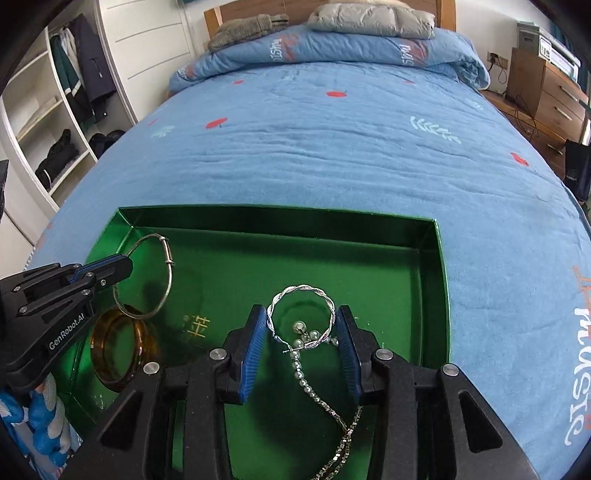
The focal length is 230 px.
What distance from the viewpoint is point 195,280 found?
0.532 ft

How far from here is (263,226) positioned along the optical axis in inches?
6.62

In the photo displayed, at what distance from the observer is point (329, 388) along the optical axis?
111 mm

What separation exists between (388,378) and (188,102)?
842 millimetres

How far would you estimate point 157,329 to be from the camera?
14.1 centimetres

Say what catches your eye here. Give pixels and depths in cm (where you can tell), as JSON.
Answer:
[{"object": "twisted silver bangle", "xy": [301, 290]}, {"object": "green tray", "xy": [277, 218], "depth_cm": 15.9}, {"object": "thin silver bangle", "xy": [168, 284]}, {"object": "silver bead chain", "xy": [298, 373]}, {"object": "amber bangle", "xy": [122, 350]}]

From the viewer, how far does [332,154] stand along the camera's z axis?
250mm

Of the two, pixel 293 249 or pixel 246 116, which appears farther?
pixel 246 116

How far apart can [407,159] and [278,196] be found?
0.532ft

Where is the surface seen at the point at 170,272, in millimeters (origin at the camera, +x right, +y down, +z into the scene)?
(-106, 17, 163)

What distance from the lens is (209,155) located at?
28.5cm

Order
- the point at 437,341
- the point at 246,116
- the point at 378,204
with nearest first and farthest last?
the point at 437,341 < the point at 378,204 < the point at 246,116

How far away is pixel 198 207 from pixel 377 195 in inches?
6.18

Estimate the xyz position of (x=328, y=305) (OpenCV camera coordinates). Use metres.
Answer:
(0.017, 0.033, 0.135)

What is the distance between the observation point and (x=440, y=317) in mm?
102

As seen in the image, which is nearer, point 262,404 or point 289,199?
point 262,404

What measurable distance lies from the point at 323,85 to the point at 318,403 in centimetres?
59.8

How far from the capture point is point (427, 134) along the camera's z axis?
0.894ft
